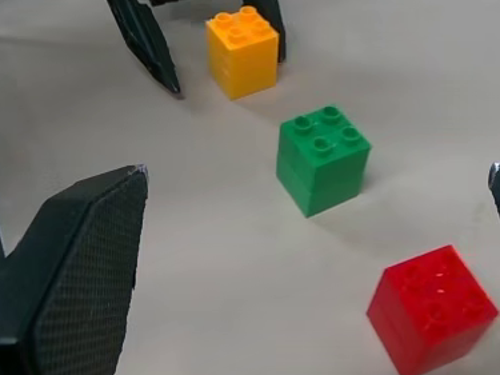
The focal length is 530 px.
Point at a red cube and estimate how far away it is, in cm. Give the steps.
Location: (431, 310)
Endpoints: (379, 337), (477, 282)
Apparent size = √((477 − 379)² + (337 − 282)²) = 112 px
True size ≈ 4.2 cm
Depth = focal length × true size ÷ apparent size = 530 × 4.2 ÷ 112 = 19.9 cm
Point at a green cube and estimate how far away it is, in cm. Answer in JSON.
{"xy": [322, 158], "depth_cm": 23.0}
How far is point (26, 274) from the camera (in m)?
0.062
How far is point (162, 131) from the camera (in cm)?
28.0
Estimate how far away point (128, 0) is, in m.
0.302
